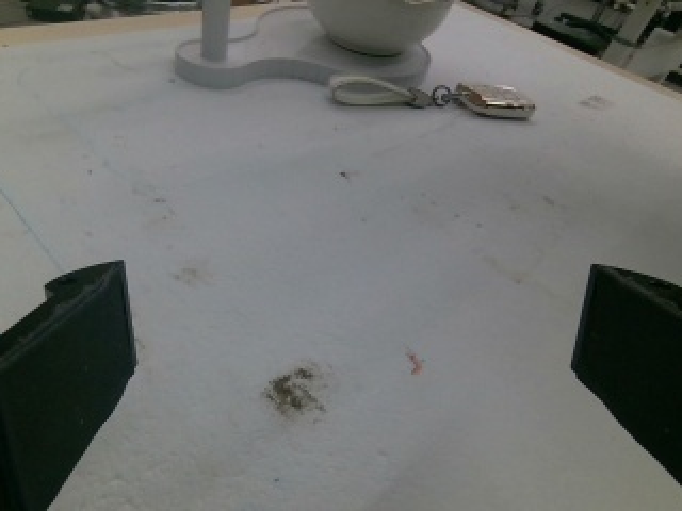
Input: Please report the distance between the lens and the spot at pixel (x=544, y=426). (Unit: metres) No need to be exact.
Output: Estimated at 0.20m.
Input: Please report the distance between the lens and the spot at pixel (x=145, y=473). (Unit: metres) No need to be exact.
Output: Estimated at 0.15m.
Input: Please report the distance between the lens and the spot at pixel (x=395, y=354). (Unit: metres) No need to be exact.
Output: Estimated at 0.21m.
